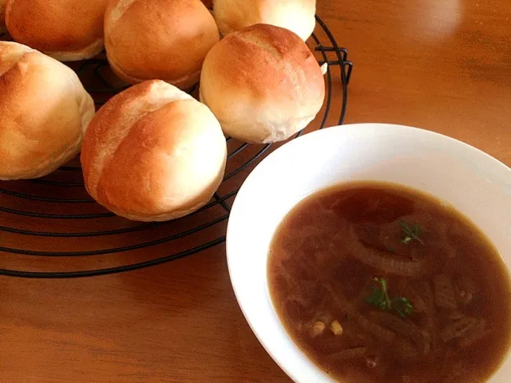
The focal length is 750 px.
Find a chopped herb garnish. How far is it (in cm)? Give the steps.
Pixel: (388, 302)
Edges: (370, 289), (411, 313)
Size in the image = sqrt((411 - 370)**2 + (313 - 289)**2) = 48 px
Real size ~ 2.2 cm
Depth = focal length * real size / size in the image = 750 * 2.2 / 48 = 34.4 cm
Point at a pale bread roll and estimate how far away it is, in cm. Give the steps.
Pixel: (152, 154)
Edges: (82, 167), (224, 141)
Size in the image = sqrt((224 - 82)**2 + (167 - 141)**2) = 144 px
Real size ~ 7.1 cm
Depth = focal length * real size / size in the image = 750 * 7.1 / 144 = 37.0 cm
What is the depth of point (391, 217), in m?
0.37
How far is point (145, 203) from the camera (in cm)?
36.4
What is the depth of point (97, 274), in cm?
36.8
